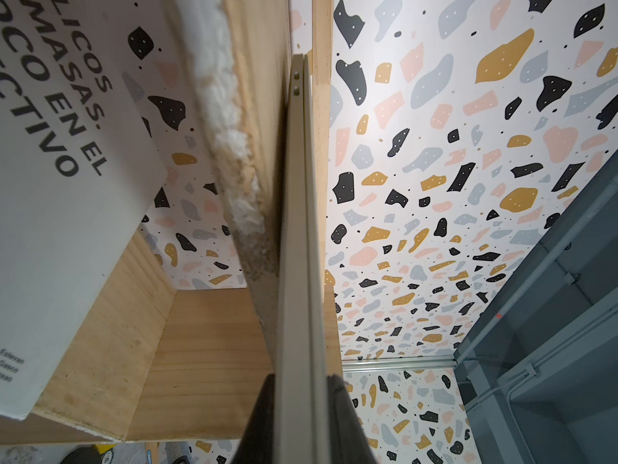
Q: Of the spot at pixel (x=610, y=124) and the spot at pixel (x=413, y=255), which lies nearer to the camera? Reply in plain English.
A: The spot at pixel (x=610, y=124), I think.
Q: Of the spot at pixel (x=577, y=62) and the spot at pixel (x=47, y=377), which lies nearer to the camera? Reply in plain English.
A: The spot at pixel (x=47, y=377), I think.
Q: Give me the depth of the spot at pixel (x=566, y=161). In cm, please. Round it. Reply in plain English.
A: Around 42 centimetres.
